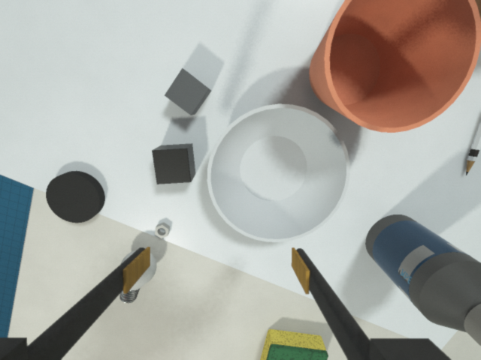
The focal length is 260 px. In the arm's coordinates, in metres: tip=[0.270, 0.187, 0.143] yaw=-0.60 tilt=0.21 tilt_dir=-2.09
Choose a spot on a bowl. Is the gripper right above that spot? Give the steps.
Bowl: at (278, 172)
Where the gripper would land: (224, 212)
Gap right in the picture ≈ 0.050 m
Gap up in the picture ≈ 0.028 m
Picture right, in the arm's axes = (cos(yaw), sin(yaw)) = (cos(-0.60), sin(-0.60)) = (0.825, -0.565)
Picture up, in the arm's axes = (-sin(yaw), cos(yaw)) = (0.565, 0.825)
Move = gap right · picture right + gap up · picture up = 0.050 · (0.825, -0.565) + 0.028 · (0.565, 0.825) = (0.057, -0.005) m
Goal = tip + move = (0.270, 0.187) + (0.057, -0.005) = (0.327, 0.182) m
Length of the move = √(0.057² + (-0.005)²) = 0.057 m
Lined up (within 0.02 m)? 0.057 ≥ 0.02, so no
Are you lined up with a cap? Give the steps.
Cap: at (75, 196)
Where the gripper would land: (224, 212)
Gap right in the picture ≈ -0.138 m
Gap up in the picture ≈ 0.006 m
Picture right, in the arm's axes = (cos(yaw), sin(yaw)) = (cos(-0.60), sin(-0.60)) = (0.825, -0.565)
Picture up, in the arm's axes = (-sin(yaw), cos(yaw)) = (0.565, 0.825)
Move = gap right · picture right + gap up · picture up = -0.138 · (0.825, -0.565) + 0.006 · (0.565, 0.825) = (-0.110, 0.083) m
Goal = tip + move = (0.270, 0.187) + (-0.110, 0.083) = (0.160, 0.270) m
Length of the move = √((-0.110)² + 0.083²) = 0.138 m
Lined up (within 0.02 m)? 0.138 ≥ 0.02, so no
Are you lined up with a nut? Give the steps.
Nut: at (161, 233)
Where the gripper would land: (224, 212)
Gap right in the picture ≈ -0.064 m
Gap up in the picture ≈ -0.035 m
Picture right, in the arm's axes = (cos(yaw), sin(yaw)) = (cos(-0.60), sin(-0.60)) = (0.825, -0.565)
Picture up, in the arm's axes = (-sin(yaw), cos(yaw)) = (0.565, 0.825)
Move = gap right · picture right + gap up · picture up = -0.064 · (0.825, -0.565) + (-0.035) · (0.565, 0.825) = (-0.073, 0.007) m
Goal = tip + move = (0.270, 0.187) + (-0.073, 0.007) = (0.197, 0.194) m
Length of the move = √((-0.073)² + 0.007²) = 0.073 m
Lined up (within 0.02 m)? 0.073 ≥ 0.02, so no
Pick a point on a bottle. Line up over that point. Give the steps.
Bottle: at (429, 272)
Where the gripper would land: (224, 212)
Gap right in the picture ≈ 0.150 m
Gap up in the picture ≈ -0.027 m
Picture right, in the arm's axes = (cos(yaw), sin(yaw)) = (cos(-0.60), sin(-0.60)) = (0.825, -0.565)
Picture up, in the arm's axes = (-sin(yaw), cos(yaw)) = (0.565, 0.825)
Move = gap right · picture right + gap up · picture up = 0.150 · (0.825, -0.565) + (-0.027) · (0.565, 0.825) = (0.108, -0.107) m
Goal = tip + move = (0.270, 0.187) + (0.108, -0.107) = (0.378, 0.080) m
Length of the move = √(0.108² + (-0.107)²) = 0.152 m
Lined up to begin with (within 0.02 m)? 0.152 ≥ 0.02, so no
